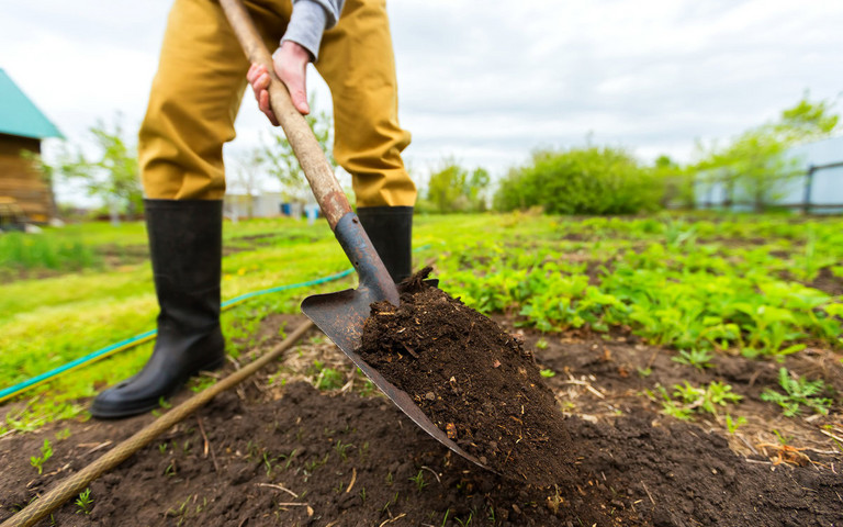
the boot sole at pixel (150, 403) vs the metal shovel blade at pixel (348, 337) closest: the metal shovel blade
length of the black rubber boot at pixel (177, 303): 366mm
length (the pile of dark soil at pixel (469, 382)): 285mm
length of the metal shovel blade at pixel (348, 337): 291mm
